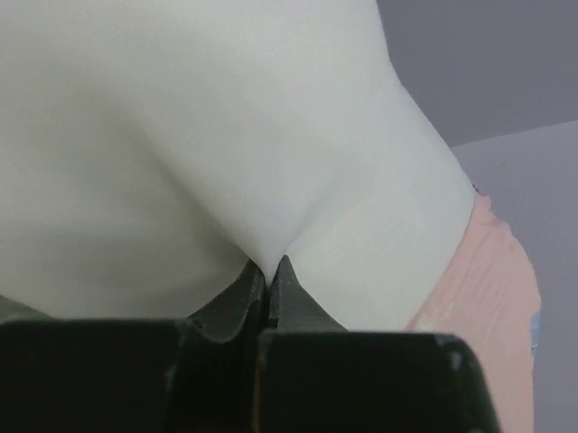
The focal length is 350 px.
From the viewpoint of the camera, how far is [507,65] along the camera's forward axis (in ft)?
1.708

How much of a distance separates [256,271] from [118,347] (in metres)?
0.087

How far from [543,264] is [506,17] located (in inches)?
17.23

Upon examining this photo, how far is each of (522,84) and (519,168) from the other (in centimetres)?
19.8

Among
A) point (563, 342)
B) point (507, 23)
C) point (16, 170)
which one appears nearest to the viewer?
point (16, 170)

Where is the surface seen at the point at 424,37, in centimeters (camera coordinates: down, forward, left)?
(-24.8, 47.9, -18.8)

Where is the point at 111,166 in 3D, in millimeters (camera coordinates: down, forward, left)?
(-19, 125, 63)

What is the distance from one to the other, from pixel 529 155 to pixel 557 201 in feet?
0.347

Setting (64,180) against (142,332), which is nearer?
(142,332)

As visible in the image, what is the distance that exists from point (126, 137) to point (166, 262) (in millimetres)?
48

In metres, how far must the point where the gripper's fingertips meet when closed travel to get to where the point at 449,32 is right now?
0.469

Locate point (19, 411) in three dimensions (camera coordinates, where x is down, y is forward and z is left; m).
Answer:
(0.016, 0.029, 0.022)

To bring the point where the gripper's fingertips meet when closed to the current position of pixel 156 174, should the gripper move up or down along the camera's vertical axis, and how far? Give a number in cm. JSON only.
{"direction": "up", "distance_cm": 3.4}

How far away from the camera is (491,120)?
68.1 cm

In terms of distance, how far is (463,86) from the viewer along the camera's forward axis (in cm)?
58.2

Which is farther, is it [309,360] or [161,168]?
[161,168]

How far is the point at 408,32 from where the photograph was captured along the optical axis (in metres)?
0.474

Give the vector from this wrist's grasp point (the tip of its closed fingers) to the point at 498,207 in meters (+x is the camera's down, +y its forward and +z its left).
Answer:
(-0.042, 0.561, -0.434)

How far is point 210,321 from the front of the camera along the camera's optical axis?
78 mm

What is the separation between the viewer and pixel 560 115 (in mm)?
640

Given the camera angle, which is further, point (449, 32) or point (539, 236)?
point (539, 236)

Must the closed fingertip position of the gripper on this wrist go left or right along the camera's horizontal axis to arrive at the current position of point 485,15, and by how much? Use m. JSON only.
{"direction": "right", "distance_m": 0.252}

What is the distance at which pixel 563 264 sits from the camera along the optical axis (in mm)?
617

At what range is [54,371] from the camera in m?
0.031

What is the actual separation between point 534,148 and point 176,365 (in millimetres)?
829

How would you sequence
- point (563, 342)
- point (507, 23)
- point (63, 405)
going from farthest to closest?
point (563, 342)
point (507, 23)
point (63, 405)

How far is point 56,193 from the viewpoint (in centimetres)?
12.2
